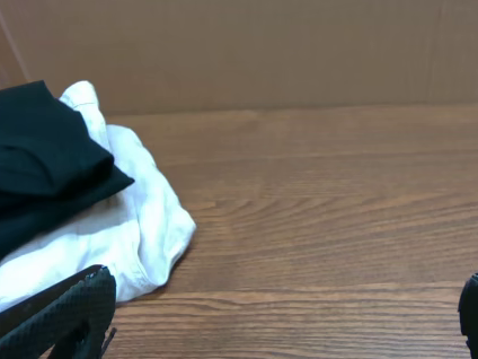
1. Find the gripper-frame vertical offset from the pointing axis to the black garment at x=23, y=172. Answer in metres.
0.048 down
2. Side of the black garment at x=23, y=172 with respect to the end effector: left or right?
left
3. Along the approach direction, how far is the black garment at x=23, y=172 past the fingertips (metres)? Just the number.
0.149
